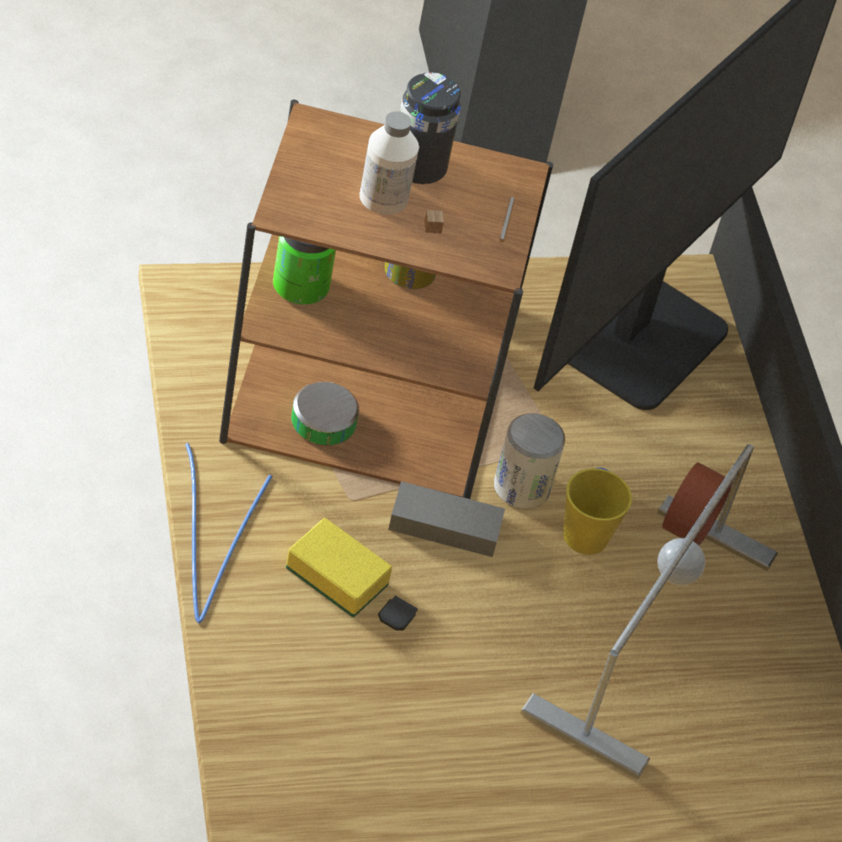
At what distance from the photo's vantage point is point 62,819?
3.601m

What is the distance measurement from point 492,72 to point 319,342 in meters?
1.496

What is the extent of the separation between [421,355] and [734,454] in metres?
0.495

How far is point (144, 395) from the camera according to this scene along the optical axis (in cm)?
414.5

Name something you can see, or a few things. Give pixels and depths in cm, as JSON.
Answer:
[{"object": "plug", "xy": [397, 614], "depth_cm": 302.1}]

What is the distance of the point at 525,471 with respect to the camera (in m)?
3.106

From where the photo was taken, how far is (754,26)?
5010 mm

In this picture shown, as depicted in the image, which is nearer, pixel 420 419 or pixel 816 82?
pixel 420 419

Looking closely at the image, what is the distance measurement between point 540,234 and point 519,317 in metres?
1.166

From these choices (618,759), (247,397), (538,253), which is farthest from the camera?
(538,253)

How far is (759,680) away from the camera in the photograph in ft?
9.990

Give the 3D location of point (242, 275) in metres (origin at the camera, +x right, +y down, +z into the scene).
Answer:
(-0.212, -0.172, 2.931)

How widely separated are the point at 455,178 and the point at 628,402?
1.605 ft

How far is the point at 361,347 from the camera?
303.6 centimetres

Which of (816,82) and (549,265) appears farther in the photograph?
(816,82)

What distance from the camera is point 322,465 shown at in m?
3.165

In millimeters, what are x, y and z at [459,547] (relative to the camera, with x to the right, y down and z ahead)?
(48, 159, 3109)

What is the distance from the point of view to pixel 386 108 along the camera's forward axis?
15.396ft
